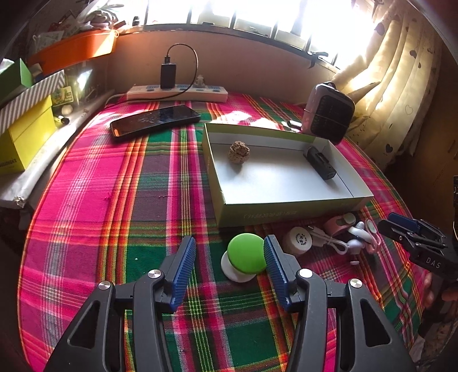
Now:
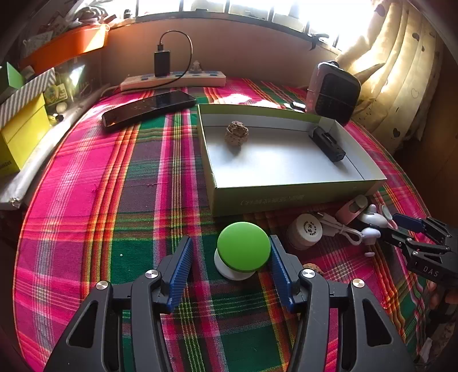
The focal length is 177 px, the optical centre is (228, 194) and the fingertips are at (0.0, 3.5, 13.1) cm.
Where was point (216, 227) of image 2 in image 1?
[220, 236]
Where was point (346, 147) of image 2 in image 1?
[337, 166]
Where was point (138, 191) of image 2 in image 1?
[150, 202]
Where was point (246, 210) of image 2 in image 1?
[247, 222]
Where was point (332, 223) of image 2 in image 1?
[321, 235]
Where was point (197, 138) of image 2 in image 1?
[202, 155]
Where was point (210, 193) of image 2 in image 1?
[217, 208]
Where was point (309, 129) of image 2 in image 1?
[303, 149]
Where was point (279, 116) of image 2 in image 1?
[277, 137]
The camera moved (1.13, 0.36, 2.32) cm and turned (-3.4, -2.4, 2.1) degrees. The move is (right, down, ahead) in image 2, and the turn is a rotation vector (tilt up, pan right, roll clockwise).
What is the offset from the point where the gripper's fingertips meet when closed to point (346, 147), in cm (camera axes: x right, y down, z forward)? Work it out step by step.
In image 1: (337, 166)
Lens distortion: too large to triangulate
Depth: about 24.3 cm
Right of the camera: about 19.9 cm
Down from the camera: about -8.0 cm
Offset = (right, down, depth) - fingertips = (19.9, -8.0, 24.3) - (0.0, 3.5, 13.1) = (19.9, -11.5, 11.2) cm
Between the fingers? no
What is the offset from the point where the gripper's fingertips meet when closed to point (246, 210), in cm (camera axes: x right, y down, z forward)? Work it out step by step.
In image 1: (247, 222)
Lens distortion: small
With the camera's turn undone = (247, 222) rotated by (3.4, 2.4, -2.1) degrees = (255, 211)
Parallax in x = 255 - 246 = 9 px, too small to triangulate
Depth: about 14.6 cm
Right of the camera = (x - centre x) * depth / focal length = (246 - 228) * 14.6 / 177 = 1.5 cm
Down from the camera = (y - centre y) * depth / focal length = (210 - 194) * 14.6 / 177 = 1.3 cm
Offset = (right, down, depth) - fingertips = (1.5, 1.3, 14.6) - (0.0, 3.5, 13.1) = (1.5, -2.2, 1.5) cm
Between the fingers? no
